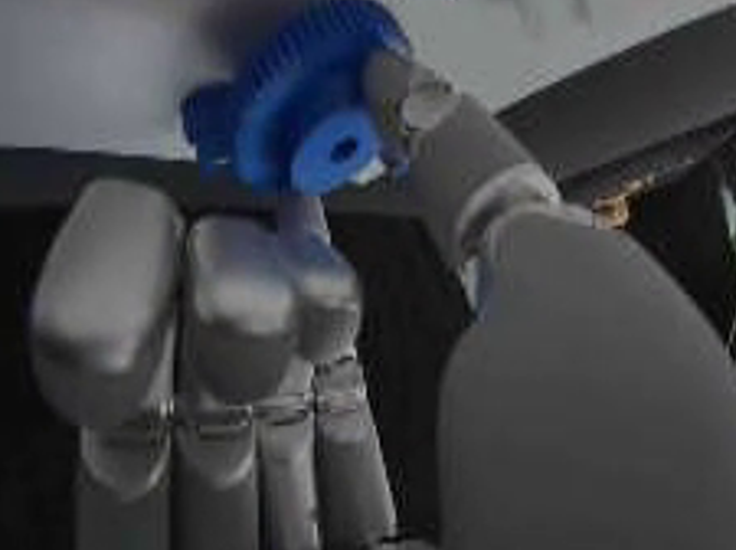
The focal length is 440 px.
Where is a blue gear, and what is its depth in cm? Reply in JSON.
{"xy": [296, 116], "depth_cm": 12.2}
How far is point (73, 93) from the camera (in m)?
0.10
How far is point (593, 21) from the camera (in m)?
0.17
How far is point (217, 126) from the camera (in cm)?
13.3
